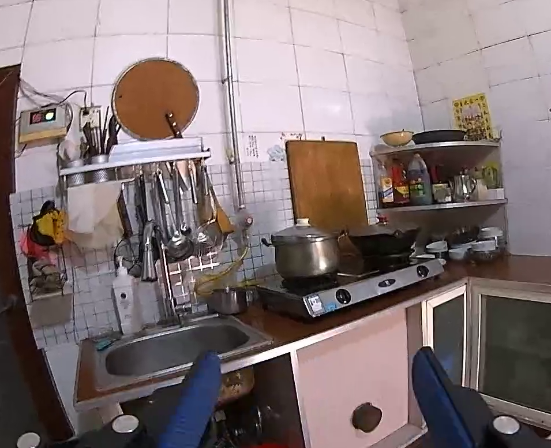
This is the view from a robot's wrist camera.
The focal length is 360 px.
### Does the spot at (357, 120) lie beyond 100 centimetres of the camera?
yes

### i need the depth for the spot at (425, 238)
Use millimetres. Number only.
2032

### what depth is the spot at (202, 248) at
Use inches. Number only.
54.2

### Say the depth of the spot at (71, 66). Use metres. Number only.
1.202

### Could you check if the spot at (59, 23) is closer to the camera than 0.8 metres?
no

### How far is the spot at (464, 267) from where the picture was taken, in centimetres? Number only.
158.6

